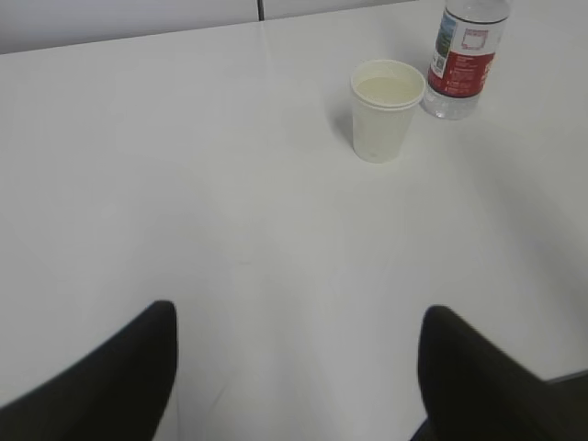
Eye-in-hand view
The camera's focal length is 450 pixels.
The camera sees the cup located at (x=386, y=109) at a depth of 42 centimeters.
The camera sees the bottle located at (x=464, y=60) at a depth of 47 centimeters.
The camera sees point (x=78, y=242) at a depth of 42 centimeters.
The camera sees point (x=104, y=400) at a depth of 8 centimeters.
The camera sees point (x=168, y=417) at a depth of 32 centimeters.
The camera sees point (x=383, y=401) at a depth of 32 centimeters.
